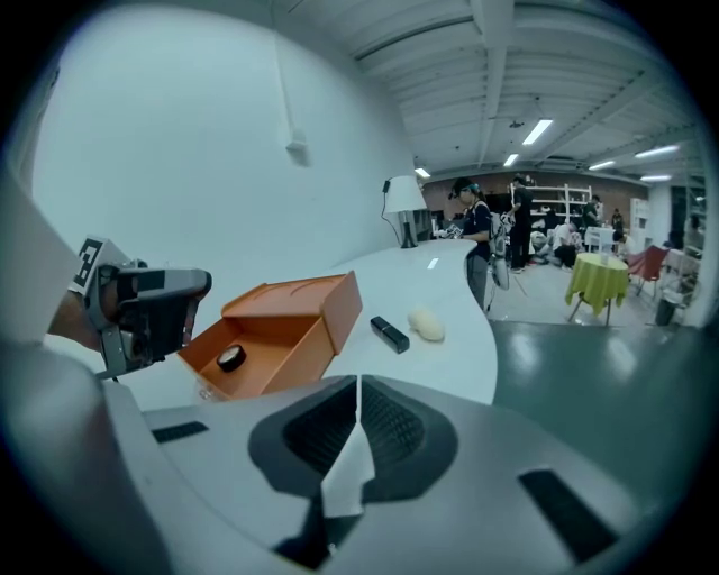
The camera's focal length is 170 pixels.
Say whether the small round black compact at x=230, y=358 is located less than 500 millimeters from the camera that shot this. True or false?
true
What is the distance between the spot at x=470, y=222 and the small round black compact at x=230, y=358, measured point to point (mm)?
about 1929 millimeters
Report the depth value at the spot at x=470, y=222. (in mm)
about 1439 millimeters
How far do you reckon the spot at x=387, y=243 is from the spot at x=248, y=164 (mm)?
about 1001 millimeters
How much farther than the spot at x=248, y=164 is the spot at x=452, y=160 from the camera (mm)?
about 2966 millimeters
